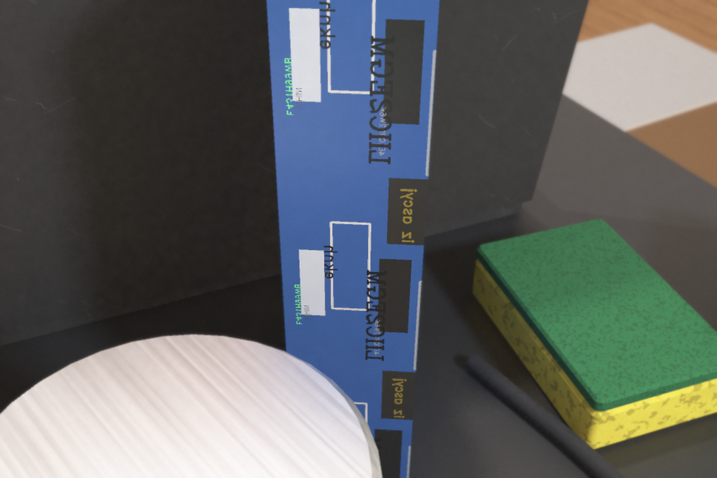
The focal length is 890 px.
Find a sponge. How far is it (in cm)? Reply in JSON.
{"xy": [599, 331], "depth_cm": 31.9}
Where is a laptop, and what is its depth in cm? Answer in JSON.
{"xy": [191, 144], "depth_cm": 31.5}
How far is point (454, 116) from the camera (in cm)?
35.8
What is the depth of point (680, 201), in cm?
43.4
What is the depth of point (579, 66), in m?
1.630
